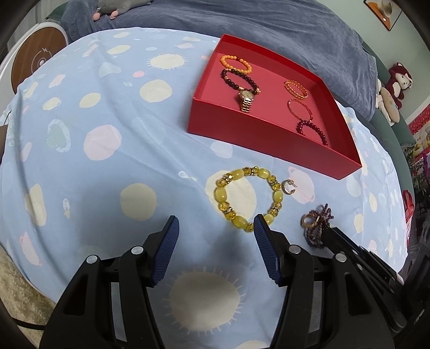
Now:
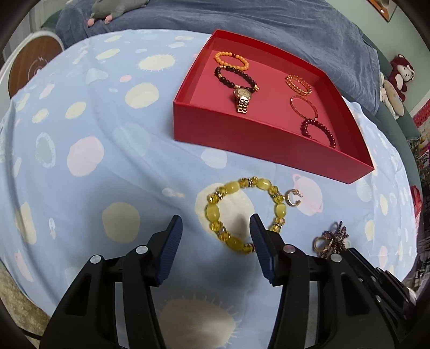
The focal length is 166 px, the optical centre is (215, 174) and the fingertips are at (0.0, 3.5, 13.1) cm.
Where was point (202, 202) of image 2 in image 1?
[212, 185]
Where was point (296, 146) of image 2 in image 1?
[292, 143]
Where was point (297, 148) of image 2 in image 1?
[293, 144]
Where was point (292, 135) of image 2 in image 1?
[290, 133]
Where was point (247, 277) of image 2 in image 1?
[251, 254]
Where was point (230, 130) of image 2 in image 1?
[237, 125]
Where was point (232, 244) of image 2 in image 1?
[237, 222]
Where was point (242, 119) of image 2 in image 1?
[248, 116]
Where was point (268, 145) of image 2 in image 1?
[268, 140]
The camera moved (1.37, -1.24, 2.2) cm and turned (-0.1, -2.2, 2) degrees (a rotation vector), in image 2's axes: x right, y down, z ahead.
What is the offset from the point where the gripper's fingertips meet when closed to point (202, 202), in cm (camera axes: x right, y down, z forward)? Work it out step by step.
In image 1: (212, 185)
Lens distortion: small
Without the rotation = (212, 185) rotated by (0.1, 2.2, -2) degrees = (219, 185)
Parallax in x = 219 - 202 = 17 px
Pixels from centre = 219 - 215 = 4 px
Depth = (focal length * move right - pixels from centre * move ahead) / parallax = (166 * 1.37 - 4 * 2.2) / 17 = (227.42 - 8.8) / 17 = 218.62 / 17 = 12.9 cm
Right of the camera = (x - centre x) * depth / focal length = (202 - 215) * 12.9 / 166 = -1.0 cm
Down from the camera = (y - centre y) * depth / focal length = (202 - 174) * 12.9 / 166 = 2.2 cm
Offset = (right, down, depth) - fingertips = (-1.0, 2.2, 12.9) - (0.0, 3.5, 13.1) = (-1.0, -1.3, -0.2) cm
If I closed now, would that point be between the fingertips? maybe
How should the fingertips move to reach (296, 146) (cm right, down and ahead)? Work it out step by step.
In image 1: (292, 143)
Lens distortion: small
Without the rotation = (292, 143) rotated by (0.1, 2.2, -2) degrees = (299, 139)
Parallax in y = 139 - 146 = -7 px, too small to triangulate
Depth ≈ 13.3 cm
Right of the camera ≈ 7.2 cm
Down from the camera ≈ -2.5 cm
Offset = (right, down, depth) - fingertips = (7.2, -2.5, 13.3) - (0.0, 3.5, 13.1) = (7.2, -6.0, 0.2) cm
If I closed now, would that point be between the fingertips? no
